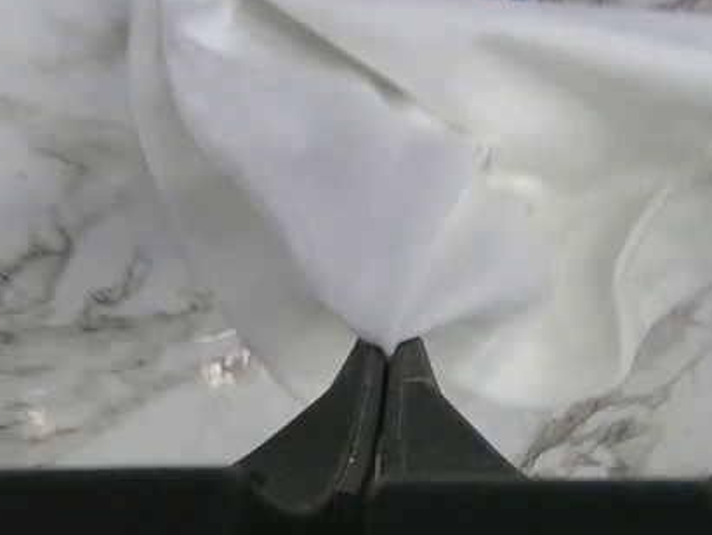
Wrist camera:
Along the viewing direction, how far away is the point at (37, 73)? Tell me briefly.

The distance from the camera to the point at (37, 73) is 24.4 cm.

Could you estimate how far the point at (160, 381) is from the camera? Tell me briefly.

The range from the camera to the point at (160, 381) is 27.2 cm.

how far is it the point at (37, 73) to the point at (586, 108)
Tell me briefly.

Taking depth into account, the point at (37, 73) and the point at (586, 108) are 19.3 cm apart.

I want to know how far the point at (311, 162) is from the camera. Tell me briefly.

The z-distance from the camera to the point at (311, 162) is 21.6 cm.

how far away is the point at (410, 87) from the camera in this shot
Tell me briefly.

From the viewpoint of this photo, the point at (410, 87) is 22.9 cm away.

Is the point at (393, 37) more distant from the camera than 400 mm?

no

